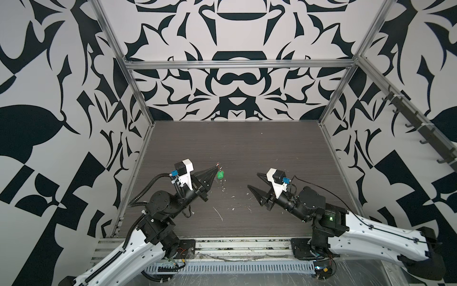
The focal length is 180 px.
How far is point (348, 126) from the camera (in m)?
1.012
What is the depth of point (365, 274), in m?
0.693
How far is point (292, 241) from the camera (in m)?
0.767
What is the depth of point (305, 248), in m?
0.746
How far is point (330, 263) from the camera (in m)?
0.718
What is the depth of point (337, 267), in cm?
71.3
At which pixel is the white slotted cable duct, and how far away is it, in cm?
(286, 267), 71.6 cm
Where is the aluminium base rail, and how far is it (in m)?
(243, 250), 0.758 m
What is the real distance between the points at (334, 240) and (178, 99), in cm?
105.0
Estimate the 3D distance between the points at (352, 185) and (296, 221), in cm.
41.2
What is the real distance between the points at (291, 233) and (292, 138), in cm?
56.4
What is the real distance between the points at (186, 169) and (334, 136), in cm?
102.9
